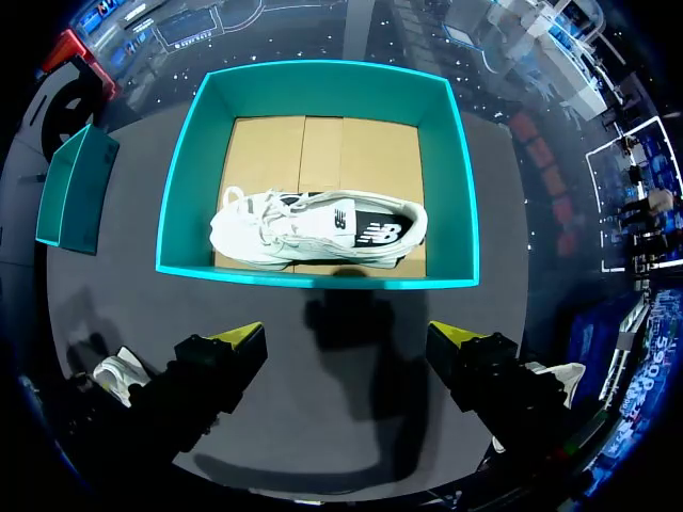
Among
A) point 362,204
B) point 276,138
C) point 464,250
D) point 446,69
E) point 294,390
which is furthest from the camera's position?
point 446,69

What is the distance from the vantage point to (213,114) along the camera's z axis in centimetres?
27.3

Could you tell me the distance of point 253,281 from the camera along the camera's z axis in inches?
7.97

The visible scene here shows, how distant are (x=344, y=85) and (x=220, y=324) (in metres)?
0.434

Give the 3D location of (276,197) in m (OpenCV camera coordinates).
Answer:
(-0.086, -0.061, 0.269)

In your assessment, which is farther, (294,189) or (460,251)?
(294,189)

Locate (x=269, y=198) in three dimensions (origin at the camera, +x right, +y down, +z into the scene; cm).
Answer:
(-9.6, -5.9, 26.7)

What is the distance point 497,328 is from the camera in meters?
0.360

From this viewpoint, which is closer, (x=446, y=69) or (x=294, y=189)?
(x=294, y=189)

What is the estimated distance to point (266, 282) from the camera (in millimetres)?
204

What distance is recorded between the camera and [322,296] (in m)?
0.342

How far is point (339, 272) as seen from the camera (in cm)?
34.7

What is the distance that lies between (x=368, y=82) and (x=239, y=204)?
259mm

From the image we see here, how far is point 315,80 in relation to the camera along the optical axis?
27.3 centimetres

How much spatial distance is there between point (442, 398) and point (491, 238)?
1.077ft

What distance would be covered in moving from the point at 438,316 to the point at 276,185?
0.349 meters

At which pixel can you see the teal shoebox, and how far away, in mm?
(321, 75), 261 mm

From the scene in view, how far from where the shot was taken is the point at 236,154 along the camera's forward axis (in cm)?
34.8
